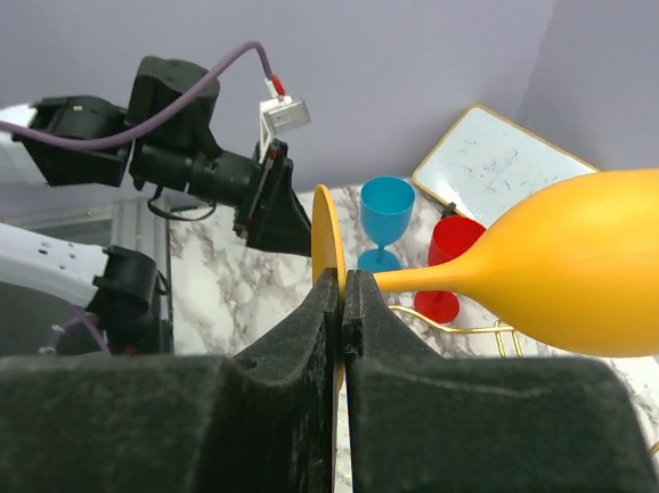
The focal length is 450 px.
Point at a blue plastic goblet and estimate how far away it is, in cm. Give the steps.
Pixel: (385, 196)
Opposite edges: (361, 223), (407, 225)
Span in the image = sqrt((407 - 361)^2 + (225 - 223)^2) = 46 px
Real span: about 6.8 cm
Distance = focal length * real span / span in the image = 450 * 6.8 / 46 = 66.5 cm
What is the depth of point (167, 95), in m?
0.382
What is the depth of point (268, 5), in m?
0.662
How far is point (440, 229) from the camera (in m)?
0.632
